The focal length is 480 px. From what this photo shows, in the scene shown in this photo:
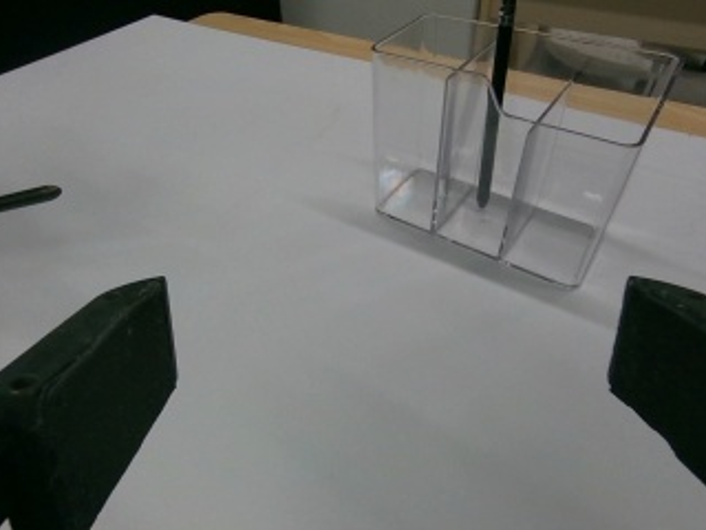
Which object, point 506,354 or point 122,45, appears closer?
point 506,354

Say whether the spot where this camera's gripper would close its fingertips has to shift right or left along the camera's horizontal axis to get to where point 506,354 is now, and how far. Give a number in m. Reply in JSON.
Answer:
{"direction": "right", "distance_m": 0.064}

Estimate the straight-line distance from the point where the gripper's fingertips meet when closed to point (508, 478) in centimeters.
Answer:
11.5

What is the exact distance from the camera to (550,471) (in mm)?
185

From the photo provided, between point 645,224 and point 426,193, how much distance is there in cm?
13.5

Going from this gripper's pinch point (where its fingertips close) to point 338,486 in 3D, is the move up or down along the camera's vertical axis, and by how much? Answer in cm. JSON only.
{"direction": "down", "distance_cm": 7.7}

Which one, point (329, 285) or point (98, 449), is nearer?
point (98, 449)

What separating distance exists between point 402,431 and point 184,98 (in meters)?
0.365

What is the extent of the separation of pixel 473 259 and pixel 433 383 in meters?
0.085

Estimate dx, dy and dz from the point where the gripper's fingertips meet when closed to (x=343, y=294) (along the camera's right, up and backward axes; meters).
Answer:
(-0.013, -0.007, -0.142)

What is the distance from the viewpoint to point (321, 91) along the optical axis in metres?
0.428

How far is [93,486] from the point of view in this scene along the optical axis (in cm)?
6.6

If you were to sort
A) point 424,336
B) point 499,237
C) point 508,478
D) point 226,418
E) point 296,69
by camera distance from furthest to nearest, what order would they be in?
point 296,69 → point 499,237 → point 424,336 → point 226,418 → point 508,478

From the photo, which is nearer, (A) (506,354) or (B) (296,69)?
(A) (506,354)

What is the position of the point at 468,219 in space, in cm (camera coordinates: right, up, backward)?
(6.3, 2.5, -26.1)

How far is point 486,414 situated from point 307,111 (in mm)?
292

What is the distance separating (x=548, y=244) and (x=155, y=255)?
219 millimetres

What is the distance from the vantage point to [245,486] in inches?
7.27

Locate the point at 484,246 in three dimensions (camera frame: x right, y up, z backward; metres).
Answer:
(0.073, 0.010, -0.267)

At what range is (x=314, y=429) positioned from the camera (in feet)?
0.658

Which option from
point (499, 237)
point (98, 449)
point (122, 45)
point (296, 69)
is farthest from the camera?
point (122, 45)

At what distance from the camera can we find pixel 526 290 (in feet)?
0.825

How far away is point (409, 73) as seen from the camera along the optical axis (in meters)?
0.227

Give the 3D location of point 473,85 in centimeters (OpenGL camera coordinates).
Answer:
(5.3, 7.9, -21.1)

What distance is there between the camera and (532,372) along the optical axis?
0.709 ft

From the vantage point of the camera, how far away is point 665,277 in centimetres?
25.4

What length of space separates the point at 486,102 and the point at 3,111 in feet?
1.434
